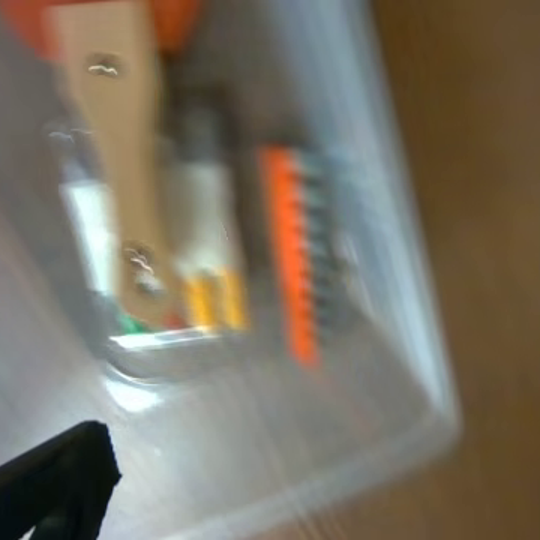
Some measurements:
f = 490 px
how much do we shift the wrist sideways to center the fingers on the cream handle left by 99 mm
Report fingertip-to-container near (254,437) range. roughly 251 mm
In the wrist camera, up or down from the end effector centerline, how far is the cream handle? up by 77 mm
